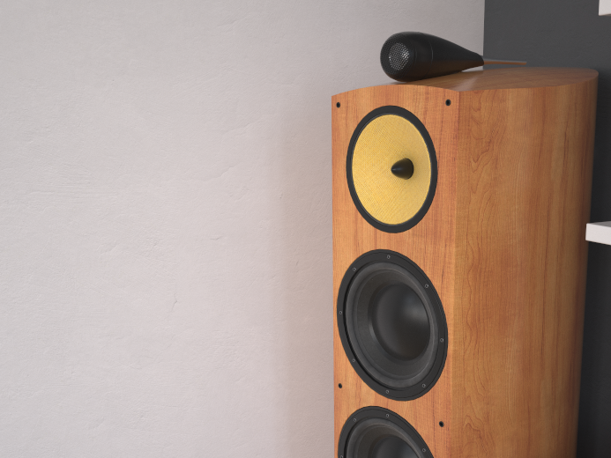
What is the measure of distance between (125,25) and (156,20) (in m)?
0.05

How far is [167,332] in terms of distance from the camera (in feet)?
4.49

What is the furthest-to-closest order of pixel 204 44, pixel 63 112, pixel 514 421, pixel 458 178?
1. pixel 204 44
2. pixel 63 112
3. pixel 514 421
4. pixel 458 178

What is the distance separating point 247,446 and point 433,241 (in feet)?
2.12

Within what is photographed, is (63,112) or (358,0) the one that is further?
(358,0)

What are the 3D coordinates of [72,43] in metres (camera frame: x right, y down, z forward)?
(-0.36, -0.29, 1.24)

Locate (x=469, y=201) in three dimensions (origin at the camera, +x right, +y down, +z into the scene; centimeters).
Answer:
(21, -4, 100)

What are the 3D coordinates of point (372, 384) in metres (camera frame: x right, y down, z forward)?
(0.10, 0.23, 1.15)

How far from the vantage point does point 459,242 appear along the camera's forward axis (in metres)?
1.01

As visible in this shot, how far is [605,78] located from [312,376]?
29.3 inches

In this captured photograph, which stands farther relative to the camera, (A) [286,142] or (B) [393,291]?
(A) [286,142]

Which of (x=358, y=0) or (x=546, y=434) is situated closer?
(x=546, y=434)

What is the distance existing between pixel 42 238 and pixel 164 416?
15.1 inches

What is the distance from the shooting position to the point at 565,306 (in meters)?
1.15

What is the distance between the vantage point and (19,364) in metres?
1.27

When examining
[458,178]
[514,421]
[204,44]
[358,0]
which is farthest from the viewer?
[358,0]

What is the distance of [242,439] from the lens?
146 centimetres

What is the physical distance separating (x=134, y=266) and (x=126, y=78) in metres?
0.31

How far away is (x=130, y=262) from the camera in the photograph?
1325 millimetres

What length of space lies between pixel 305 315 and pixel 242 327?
0.42ft

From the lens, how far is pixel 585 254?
122 centimetres

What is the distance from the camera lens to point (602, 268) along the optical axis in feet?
4.32

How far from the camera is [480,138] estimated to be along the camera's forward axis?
100 centimetres
